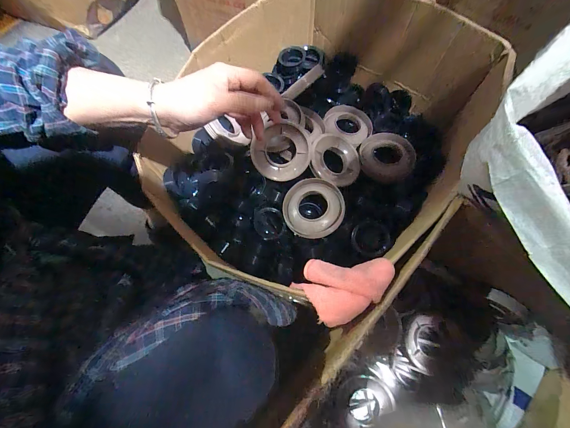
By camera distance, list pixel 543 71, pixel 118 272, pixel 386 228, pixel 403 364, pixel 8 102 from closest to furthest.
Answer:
1. pixel 543 71
2. pixel 8 102
3. pixel 118 272
4. pixel 386 228
5. pixel 403 364

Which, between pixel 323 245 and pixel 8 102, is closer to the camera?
pixel 8 102

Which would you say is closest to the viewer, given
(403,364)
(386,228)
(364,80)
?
(386,228)

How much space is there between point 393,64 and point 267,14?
1.103 feet

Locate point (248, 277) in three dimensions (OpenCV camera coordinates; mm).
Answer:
(-49, 85, 363)

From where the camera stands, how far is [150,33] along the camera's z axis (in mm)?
1115

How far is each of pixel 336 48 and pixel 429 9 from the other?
0.242m

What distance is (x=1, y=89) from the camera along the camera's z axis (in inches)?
10.06

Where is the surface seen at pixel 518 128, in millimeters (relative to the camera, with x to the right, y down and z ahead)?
(190, -70, 219)

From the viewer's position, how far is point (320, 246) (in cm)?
53.8

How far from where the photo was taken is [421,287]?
2.016ft

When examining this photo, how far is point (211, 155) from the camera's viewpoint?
0.567m

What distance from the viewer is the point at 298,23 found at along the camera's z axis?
650 mm

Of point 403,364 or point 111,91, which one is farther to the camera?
point 403,364

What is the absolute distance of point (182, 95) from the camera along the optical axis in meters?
0.285

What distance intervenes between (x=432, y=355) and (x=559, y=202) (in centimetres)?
51.1

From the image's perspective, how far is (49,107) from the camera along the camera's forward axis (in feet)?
0.906

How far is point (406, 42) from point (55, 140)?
727 mm

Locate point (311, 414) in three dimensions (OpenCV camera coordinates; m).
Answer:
(0.057, 0.436, 0.585)

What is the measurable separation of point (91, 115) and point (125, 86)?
0.049 meters

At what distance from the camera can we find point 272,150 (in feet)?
1.912

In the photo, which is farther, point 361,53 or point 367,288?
point 361,53

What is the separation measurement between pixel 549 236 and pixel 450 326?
45.3 centimetres
